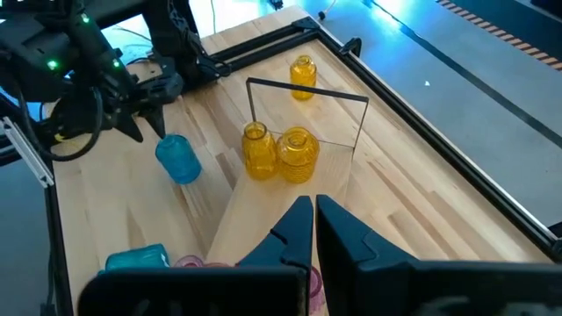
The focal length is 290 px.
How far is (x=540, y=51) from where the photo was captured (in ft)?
6.513

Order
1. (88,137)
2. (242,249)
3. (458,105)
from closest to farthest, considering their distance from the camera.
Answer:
(242,249)
(88,137)
(458,105)

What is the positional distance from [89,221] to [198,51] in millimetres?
440

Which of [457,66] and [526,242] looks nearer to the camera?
[526,242]

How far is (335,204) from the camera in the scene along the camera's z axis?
9.4cm

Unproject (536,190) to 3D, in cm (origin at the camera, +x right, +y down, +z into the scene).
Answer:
(127.5, 17.1, 144.3)

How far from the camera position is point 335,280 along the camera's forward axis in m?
0.076

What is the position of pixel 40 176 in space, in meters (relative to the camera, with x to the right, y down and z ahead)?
(-0.512, 0.040, 0.587)

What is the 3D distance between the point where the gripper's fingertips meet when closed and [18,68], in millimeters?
357

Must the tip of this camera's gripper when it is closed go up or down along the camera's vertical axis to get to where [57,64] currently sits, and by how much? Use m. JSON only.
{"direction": "up", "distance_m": 0.120}

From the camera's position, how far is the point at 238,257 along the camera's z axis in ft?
1.495

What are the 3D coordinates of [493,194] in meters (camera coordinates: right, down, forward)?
(0.386, 0.069, 0.528)

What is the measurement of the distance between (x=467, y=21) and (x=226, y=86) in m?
2.334

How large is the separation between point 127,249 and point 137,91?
0.292m

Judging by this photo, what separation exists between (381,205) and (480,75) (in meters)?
1.878

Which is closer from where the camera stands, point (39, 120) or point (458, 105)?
point (39, 120)

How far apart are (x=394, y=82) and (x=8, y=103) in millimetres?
1906

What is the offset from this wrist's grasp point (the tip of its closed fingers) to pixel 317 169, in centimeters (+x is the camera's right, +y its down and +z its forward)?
(4.7, 0.4, 42.5)

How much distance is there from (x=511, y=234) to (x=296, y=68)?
52.2 cm

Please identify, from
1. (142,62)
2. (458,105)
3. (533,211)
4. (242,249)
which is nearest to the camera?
(242,249)

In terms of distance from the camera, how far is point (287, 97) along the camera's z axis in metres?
0.697

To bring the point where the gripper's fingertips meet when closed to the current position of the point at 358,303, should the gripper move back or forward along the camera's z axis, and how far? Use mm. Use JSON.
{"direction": "back", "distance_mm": 50}

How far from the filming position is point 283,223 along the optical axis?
79 mm

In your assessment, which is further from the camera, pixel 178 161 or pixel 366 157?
pixel 366 157

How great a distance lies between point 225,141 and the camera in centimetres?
63.3

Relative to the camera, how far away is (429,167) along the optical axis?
0.578m

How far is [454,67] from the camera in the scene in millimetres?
1955
